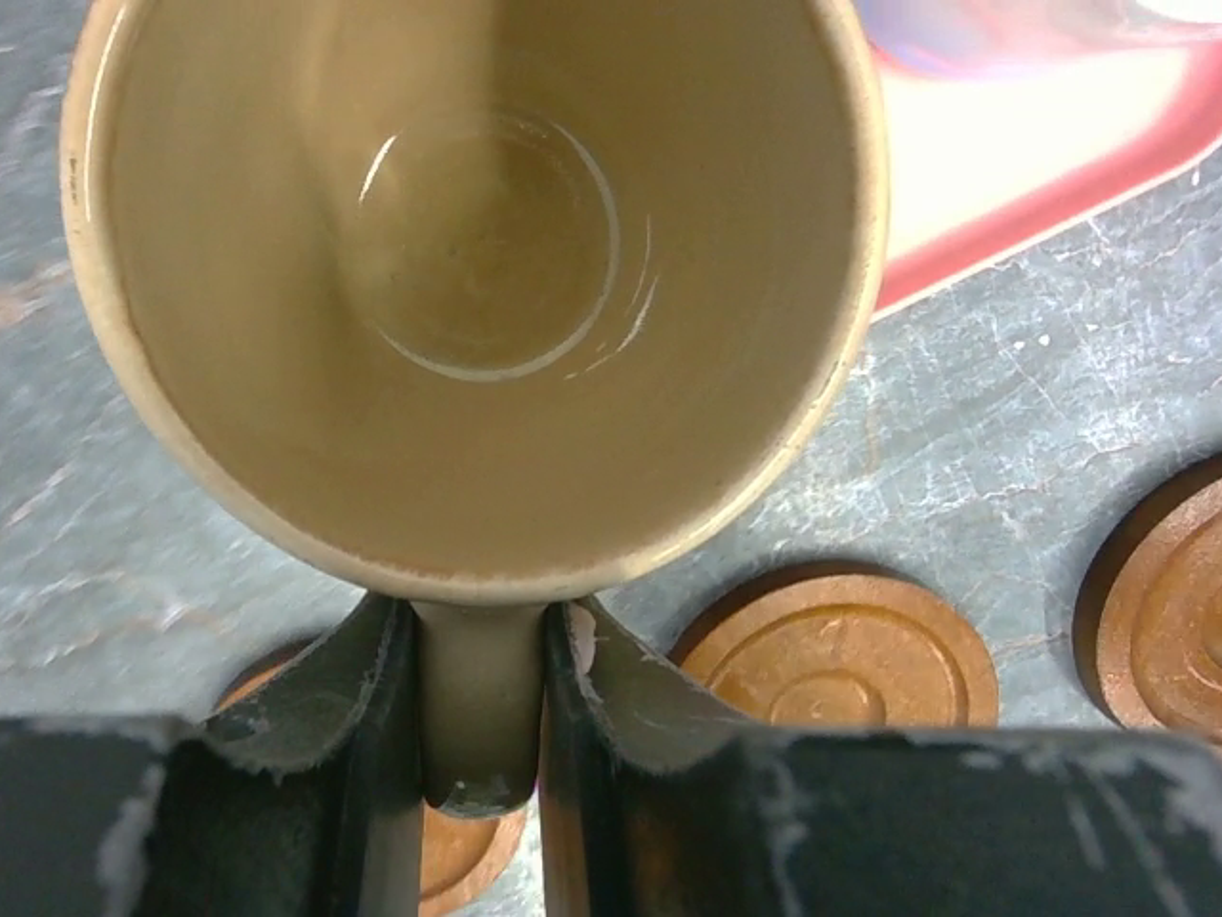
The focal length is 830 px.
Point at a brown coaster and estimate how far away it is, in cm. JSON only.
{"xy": [835, 648], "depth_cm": 25.6}
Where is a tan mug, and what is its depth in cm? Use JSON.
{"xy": [476, 230], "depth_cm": 13.6}
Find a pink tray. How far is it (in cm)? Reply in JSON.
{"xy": [1022, 153], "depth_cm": 21.9}
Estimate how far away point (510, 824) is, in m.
0.269
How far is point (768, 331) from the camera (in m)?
0.102
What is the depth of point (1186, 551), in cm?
24.8
